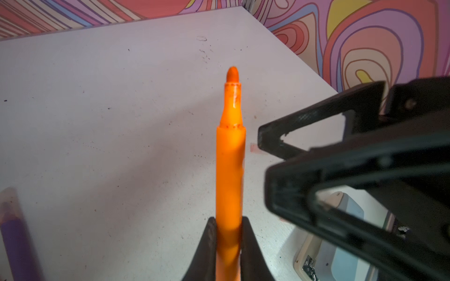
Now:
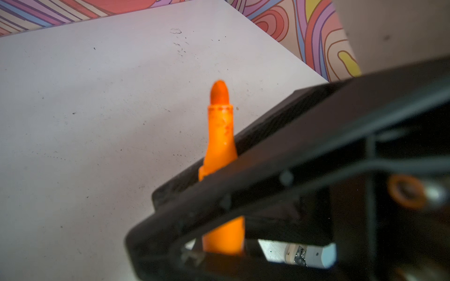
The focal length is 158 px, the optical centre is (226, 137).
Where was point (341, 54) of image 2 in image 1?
[359, 72]
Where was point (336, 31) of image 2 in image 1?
[356, 50]
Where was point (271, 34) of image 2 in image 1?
[290, 47]
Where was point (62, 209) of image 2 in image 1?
[96, 195]
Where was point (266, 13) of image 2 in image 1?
[287, 27]
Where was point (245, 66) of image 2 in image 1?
[264, 76]
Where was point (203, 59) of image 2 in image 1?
[225, 67]
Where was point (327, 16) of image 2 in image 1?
[348, 35]
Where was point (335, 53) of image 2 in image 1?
[353, 71]
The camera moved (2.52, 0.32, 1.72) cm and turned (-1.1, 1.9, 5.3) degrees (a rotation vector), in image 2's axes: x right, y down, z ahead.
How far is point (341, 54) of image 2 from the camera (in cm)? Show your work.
Same point in image 1: (359, 72)
Lens distortion: small, but non-square pixels can throw off triangulation
Depth by eye ≈ 47.3 cm
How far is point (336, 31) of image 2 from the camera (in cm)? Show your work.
Same point in image 1: (356, 50)
Lens distortion: small, but non-square pixels can throw off triangulation
Depth by eye ≈ 45.5 cm
